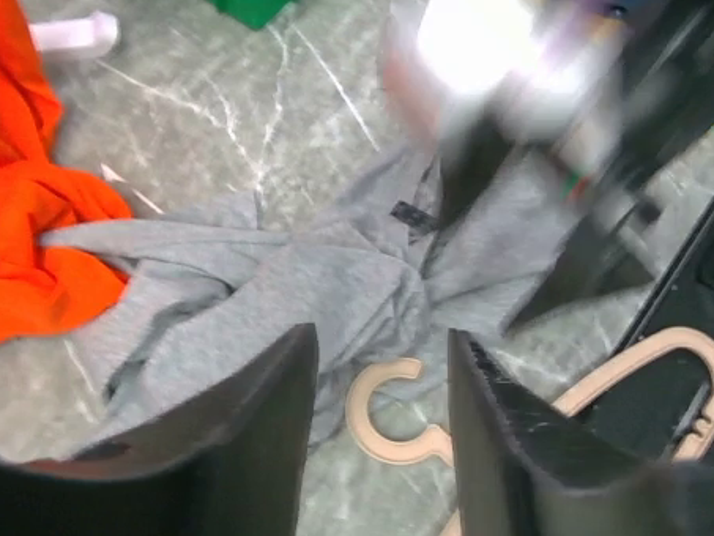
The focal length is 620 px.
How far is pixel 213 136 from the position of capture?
0.547 metres

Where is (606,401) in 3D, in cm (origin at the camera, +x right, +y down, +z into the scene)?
(19.6, 10.5, 47.0)

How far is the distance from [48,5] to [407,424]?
50.3 centimetres

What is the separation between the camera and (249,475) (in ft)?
0.289

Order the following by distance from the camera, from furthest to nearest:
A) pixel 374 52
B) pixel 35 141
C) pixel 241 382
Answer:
pixel 374 52, pixel 35 141, pixel 241 382

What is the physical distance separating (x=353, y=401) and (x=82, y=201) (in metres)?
0.246

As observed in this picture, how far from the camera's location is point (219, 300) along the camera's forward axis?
443mm

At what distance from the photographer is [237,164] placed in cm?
53.7

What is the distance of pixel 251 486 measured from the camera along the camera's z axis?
0.089 m

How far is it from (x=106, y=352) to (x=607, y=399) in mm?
369

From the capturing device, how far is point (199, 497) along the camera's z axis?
6.8 centimetres

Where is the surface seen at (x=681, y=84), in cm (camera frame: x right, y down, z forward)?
(12.0, -6.8, 21.7)

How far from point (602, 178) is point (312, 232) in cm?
26.1

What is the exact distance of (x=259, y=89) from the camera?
0.566 metres

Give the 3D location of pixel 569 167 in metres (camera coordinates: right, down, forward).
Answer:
(0.080, -0.038, 0.225)

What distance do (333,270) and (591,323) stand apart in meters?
0.223

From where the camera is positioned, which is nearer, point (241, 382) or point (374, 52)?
point (241, 382)

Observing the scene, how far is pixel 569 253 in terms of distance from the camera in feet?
0.753

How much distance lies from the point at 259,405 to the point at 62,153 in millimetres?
513

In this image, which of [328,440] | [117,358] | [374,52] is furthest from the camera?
[374,52]

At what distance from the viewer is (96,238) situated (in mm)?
451

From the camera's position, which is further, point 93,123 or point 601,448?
point 93,123

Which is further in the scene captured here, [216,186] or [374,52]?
[374,52]
